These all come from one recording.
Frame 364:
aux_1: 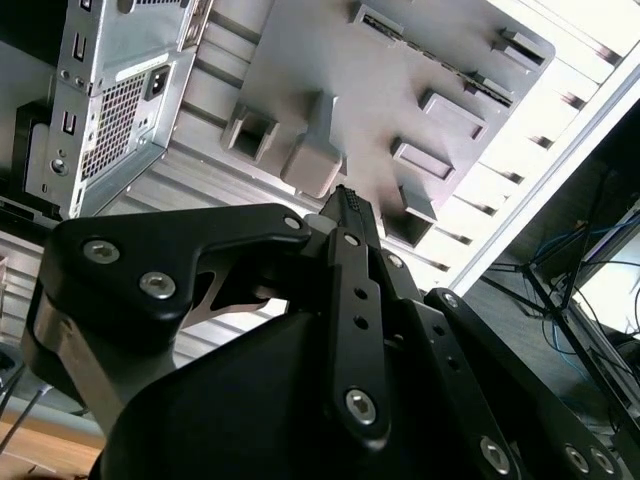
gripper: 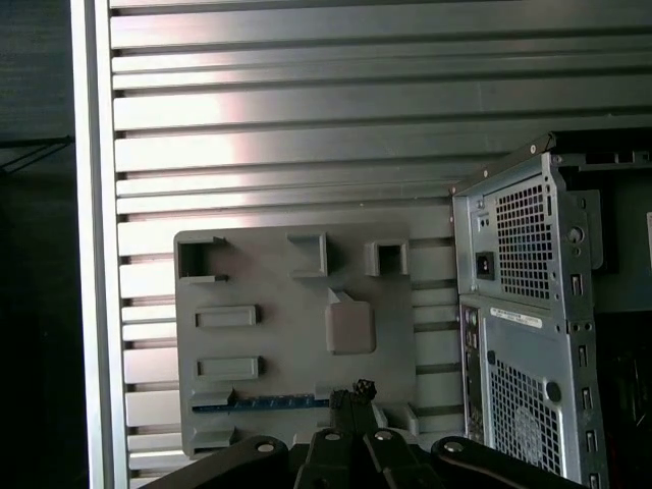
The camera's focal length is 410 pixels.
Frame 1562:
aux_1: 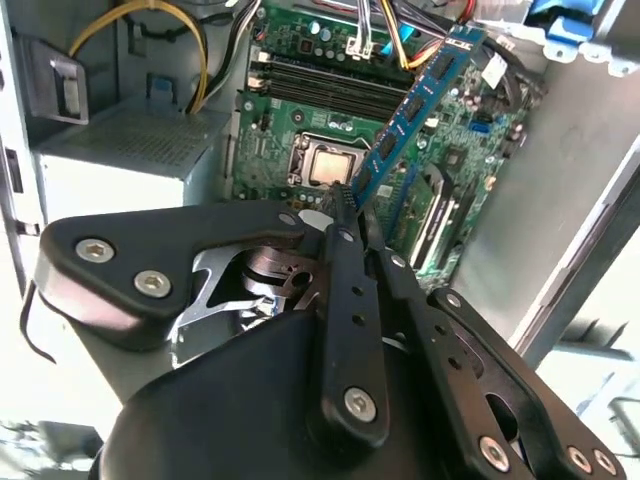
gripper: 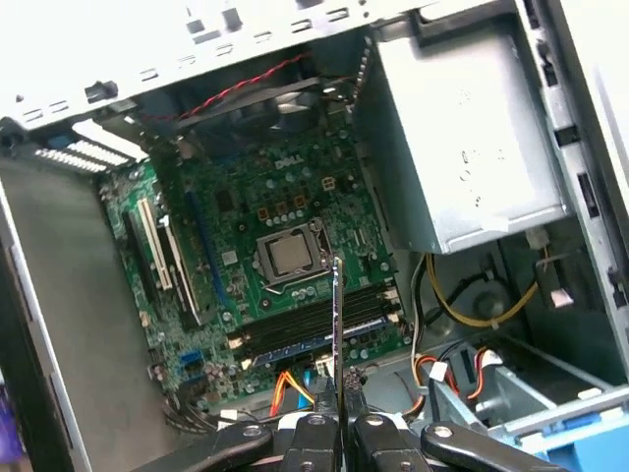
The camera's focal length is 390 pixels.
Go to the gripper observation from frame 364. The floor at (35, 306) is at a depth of 1197 millimetres.
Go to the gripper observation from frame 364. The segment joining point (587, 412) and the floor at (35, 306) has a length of 1412 millimetres.
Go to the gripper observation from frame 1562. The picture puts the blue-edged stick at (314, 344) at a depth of 345 millimetres.
